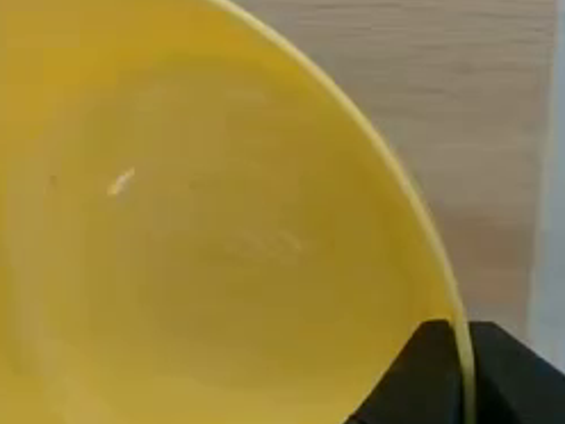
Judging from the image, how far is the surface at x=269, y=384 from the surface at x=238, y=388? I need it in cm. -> 0.6 cm.
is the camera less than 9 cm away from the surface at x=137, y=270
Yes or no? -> No.
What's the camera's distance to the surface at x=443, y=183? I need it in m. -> 0.155 m.
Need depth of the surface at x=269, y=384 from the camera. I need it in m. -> 0.143 m.
